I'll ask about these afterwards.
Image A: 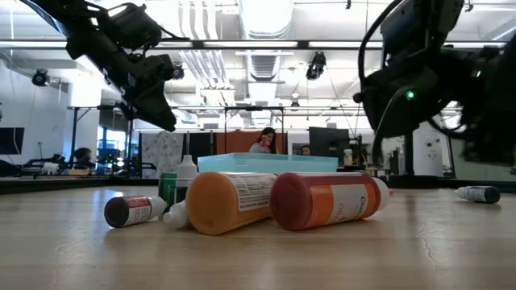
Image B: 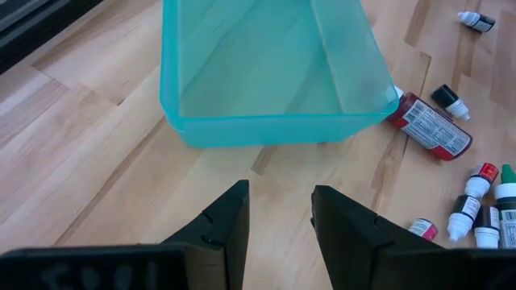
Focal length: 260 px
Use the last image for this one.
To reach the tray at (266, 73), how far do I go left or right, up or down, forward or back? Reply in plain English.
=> Relative to the jaws and in their own frame, the tray at (266, 73) is 0.4cm left, 3.4cm up and 19.5cm forward.
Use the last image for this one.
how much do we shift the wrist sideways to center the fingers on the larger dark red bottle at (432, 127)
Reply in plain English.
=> Measured sideways from the fingers, the position of the larger dark red bottle at (432, 127) is 15.9cm right.
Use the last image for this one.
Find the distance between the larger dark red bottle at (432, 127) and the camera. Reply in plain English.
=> The estimated depth of the larger dark red bottle at (432, 127) from the camera is 25.6cm.
